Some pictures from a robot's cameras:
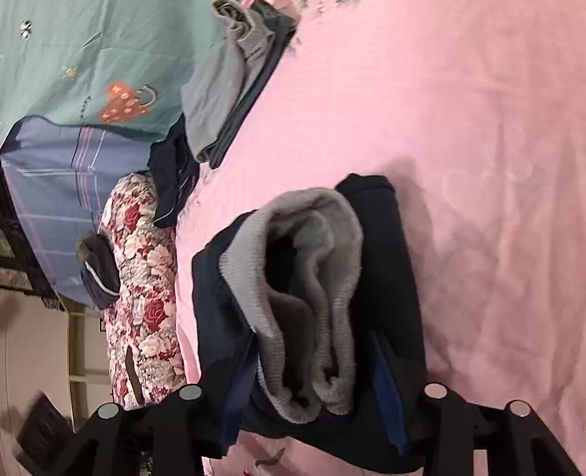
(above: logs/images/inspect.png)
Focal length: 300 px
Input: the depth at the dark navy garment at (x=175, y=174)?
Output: ~24 inches
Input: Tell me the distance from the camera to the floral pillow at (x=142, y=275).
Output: ~25 inches
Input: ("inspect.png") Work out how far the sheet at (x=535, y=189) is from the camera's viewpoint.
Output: ~4 inches
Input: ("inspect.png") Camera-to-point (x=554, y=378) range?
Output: ~3 inches
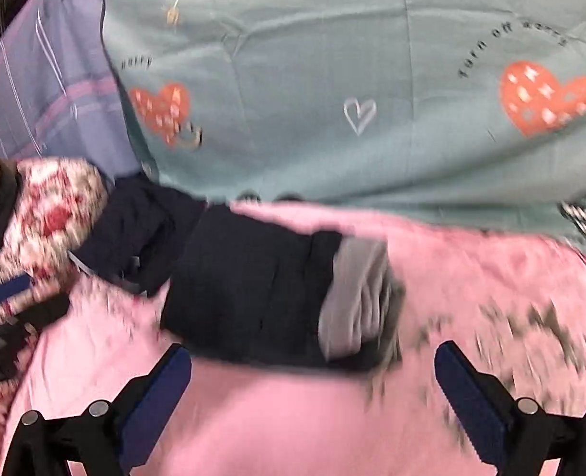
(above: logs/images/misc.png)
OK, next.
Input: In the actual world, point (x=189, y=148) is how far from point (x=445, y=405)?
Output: ~21 inches
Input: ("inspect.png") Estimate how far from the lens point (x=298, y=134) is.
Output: ~11 inches
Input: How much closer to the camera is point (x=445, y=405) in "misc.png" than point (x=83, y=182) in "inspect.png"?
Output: 22 inches
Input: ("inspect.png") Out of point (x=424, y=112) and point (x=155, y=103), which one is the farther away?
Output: Point (x=155, y=103)
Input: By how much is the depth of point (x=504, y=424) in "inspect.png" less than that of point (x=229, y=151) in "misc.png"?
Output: 16 inches
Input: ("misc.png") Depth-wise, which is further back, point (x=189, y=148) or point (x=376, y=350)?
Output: Point (x=189, y=148)
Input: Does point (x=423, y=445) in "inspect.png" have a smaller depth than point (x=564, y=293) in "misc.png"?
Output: Yes
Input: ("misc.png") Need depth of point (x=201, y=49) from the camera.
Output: ~14 inches
